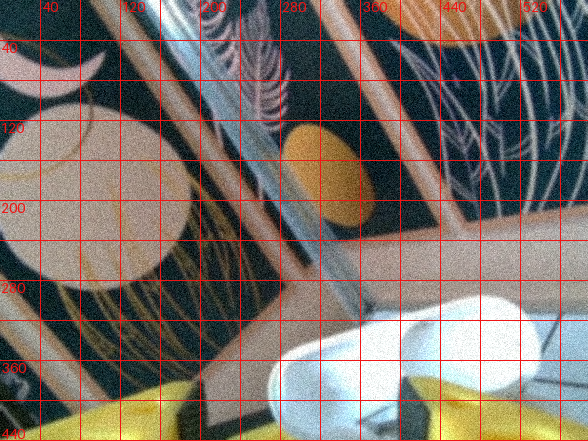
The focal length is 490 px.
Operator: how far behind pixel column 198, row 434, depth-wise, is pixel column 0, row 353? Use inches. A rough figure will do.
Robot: ~19 in
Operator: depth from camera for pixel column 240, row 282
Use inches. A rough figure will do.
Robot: ~30 in
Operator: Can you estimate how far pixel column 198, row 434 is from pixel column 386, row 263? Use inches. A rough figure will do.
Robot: ~28 in
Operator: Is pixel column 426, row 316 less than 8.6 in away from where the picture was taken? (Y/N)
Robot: Y
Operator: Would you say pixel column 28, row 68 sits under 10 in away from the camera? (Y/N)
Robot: N
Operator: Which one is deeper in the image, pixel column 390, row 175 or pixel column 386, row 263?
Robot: Pixel column 386, row 263
